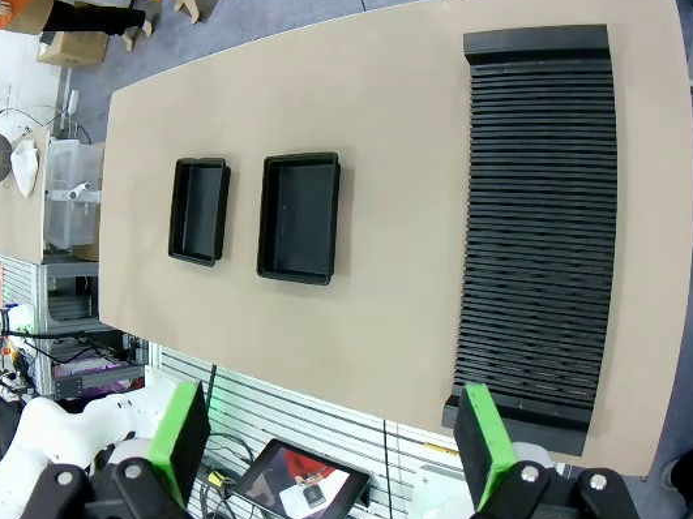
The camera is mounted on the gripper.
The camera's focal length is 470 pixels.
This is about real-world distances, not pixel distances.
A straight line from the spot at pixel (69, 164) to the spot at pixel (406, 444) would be 2.11 m long.
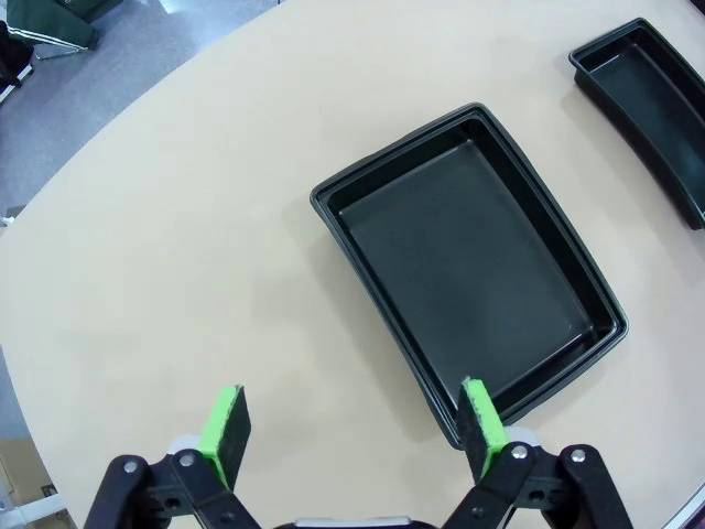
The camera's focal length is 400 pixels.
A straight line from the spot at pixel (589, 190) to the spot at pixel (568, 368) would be 0.14 m long.
